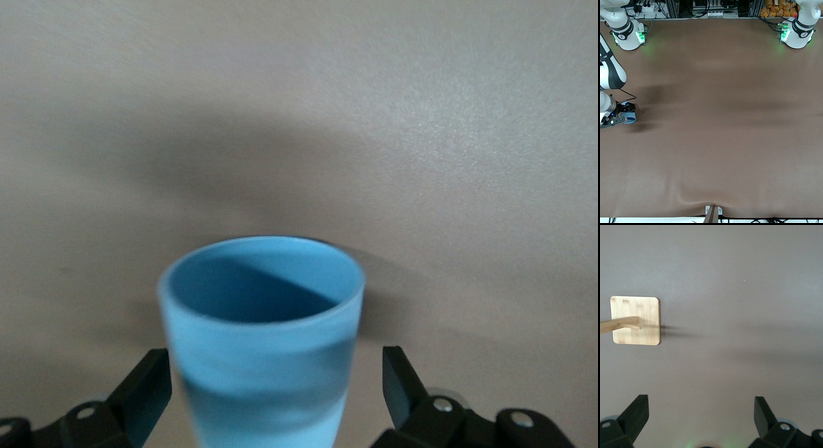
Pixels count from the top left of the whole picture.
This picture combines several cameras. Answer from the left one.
Question: For the TCP to reach the upright cup located at (262, 336), what translation is needed in the TCP frame in centimeters? Answer in a sentence.
Answer: Seen from the gripper's frame, the fingertips reach the upright cup located at (262, 336) by moving 0.2 cm left, 2.9 cm up and 4.4 cm back.

